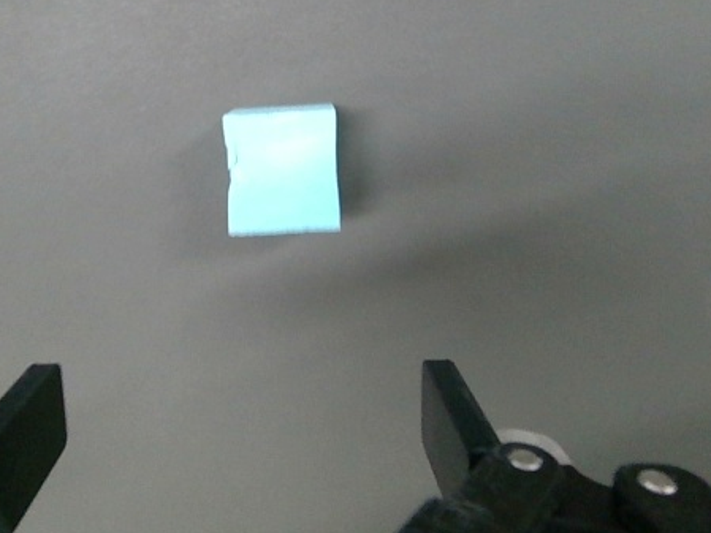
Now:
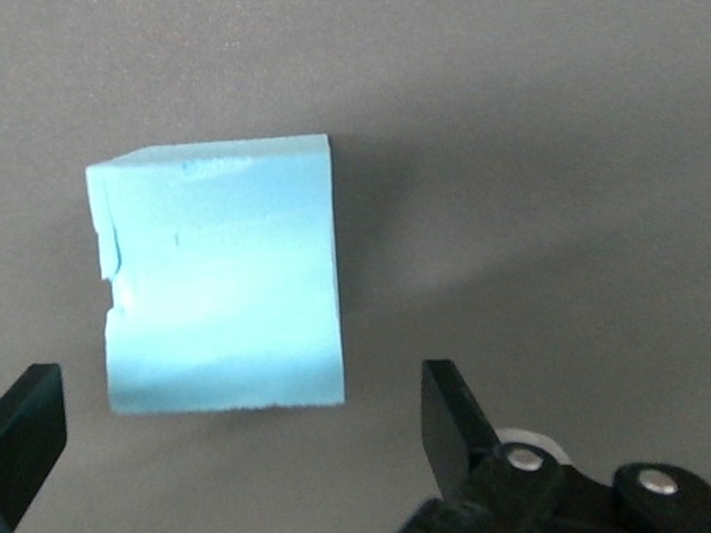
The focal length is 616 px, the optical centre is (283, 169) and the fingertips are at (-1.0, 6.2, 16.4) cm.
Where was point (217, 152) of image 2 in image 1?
[281, 109]
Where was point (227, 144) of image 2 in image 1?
[282, 107]
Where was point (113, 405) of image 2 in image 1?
[233, 232]
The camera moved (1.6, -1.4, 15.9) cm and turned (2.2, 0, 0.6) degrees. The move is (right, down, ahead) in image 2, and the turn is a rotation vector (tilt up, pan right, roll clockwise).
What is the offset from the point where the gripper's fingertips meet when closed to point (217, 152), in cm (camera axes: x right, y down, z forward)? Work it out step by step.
Match in image 1: (281, 109)
Lens distortion: small
Corrected for the turn = (281, 109) rotated by (-2.2, 0, -0.6) degrees = (281, 133)
Disparity in x = 281 - 217 = 64 px
Pixels from centre = 281 - 283 = -2 px
Depth = (focal length * move right - pixels from centre * move ahead) / disparity = (616 * 1.6 - (-2) * 15.9) / 64 = (985.6 - (-31.8)) / 64 = 1017.4 / 64 = 15.9 cm
Right of the camera = (x - centre x) * depth / focal length = (217 - 283) * 15.9 / 616 = -1.7 cm
Down from the camera = (y - centre y) * depth / focal length = (152 - 169) * 15.9 / 616 = -0.4 cm
Offset = (right, down, depth) - fingertips = (-1.7, -0.4, 15.9) - (-1.0, 6.2, 16.4) = (-0.7, -6.6, -0.5) cm
Between the fingers? no
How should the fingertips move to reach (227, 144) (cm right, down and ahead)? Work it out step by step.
Match in image 1: (282, 107)
Lens distortion: small
Corrected for the turn = (282, 107) rotated by (-2.2, 0, -0.6) degrees = (281, 131)
Disparity in x = 281 - 227 = 54 px
Pixels from centre = 281 - 283 = -2 px
Depth = (focal length * move right - pixels from centre * move ahead) / disparity = (616 * 1.6 - (-2) * 15.9) / 54 = (985.6 - (-31.8)) / 54 = 1017.4 / 54 = 18.8 cm
Right of the camera = (x - centre x) * depth / focal length = (227 - 283) * 18.8 / 616 = -1.7 cm
Down from the camera = (y - centre y) * depth / focal length = (144 - 169) * 18.8 / 616 = -0.8 cm
Offset = (right, down, depth) - fingertips = (-1.7, -0.8, 18.8) - (-1.0, 6.2, 16.4) = (-0.7, -7.0, 2.4) cm
Between the fingers? no
